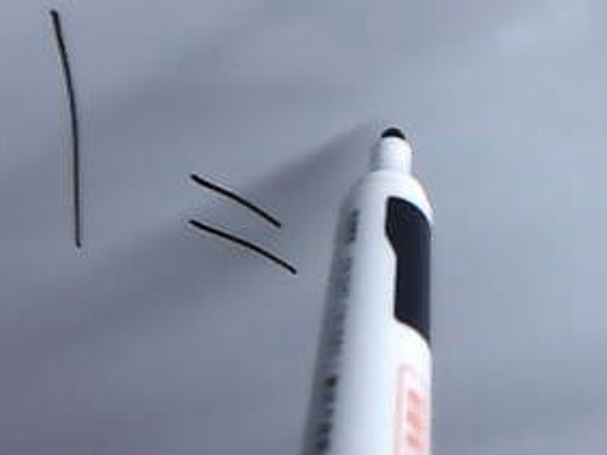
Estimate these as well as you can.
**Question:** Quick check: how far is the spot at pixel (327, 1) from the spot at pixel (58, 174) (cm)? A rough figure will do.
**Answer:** 10 cm

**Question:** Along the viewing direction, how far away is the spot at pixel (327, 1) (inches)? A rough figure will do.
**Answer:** 8 in

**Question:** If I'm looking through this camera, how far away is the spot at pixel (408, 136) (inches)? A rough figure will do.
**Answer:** 8 in

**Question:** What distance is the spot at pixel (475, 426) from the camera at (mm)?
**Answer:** 241 mm

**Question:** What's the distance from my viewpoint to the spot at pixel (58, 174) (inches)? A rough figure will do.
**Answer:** 11 in

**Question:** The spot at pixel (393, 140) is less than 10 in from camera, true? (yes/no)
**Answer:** Yes

